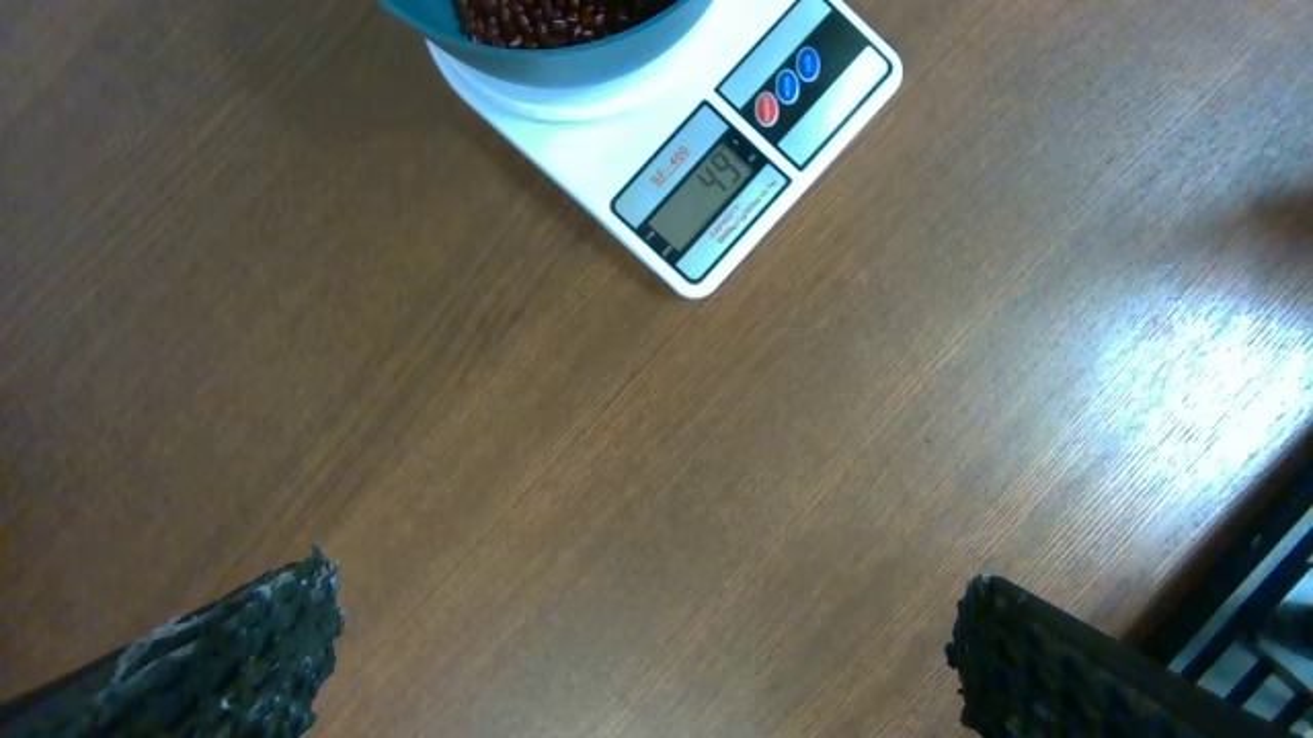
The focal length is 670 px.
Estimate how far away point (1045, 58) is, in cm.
32.5
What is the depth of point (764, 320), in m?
0.323
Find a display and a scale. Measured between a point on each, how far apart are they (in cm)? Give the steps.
Display: pixel (719, 181), depth ≈ 31.0 cm
Scale: pixel (686, 146), depth ≈ 30.9 cm
Gap in the image plane ≈ 2.2 cm
Depth gap = 31.0 − 30.9 = 0.1 cm
Total distance = √(gap in the image plane² + depth gap²) = √(2.2² + 0.1²) = 2.2 cm
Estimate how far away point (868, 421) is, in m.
0.318
